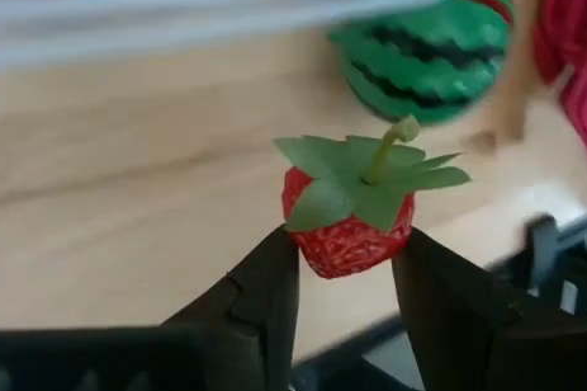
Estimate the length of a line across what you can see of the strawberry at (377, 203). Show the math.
Actual size ~ 2.8 cm
Endpoints: (367, 139), (386, 259)
Apparent size = sqrt((386 - 367)**2 + (259 - 139)**2) = 121 px
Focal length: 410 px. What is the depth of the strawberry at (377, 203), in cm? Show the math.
Depth = focal length * actual size / apparent size = 410 * 2.8 / 121 = 9.5 cm
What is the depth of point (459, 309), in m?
0.068
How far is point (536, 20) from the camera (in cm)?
22.4
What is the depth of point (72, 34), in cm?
12.2
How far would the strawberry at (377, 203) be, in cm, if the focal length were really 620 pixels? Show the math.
Depth = focal length * actual size / apparent size = 620 * 2.8 / 121 = 14.3 cm
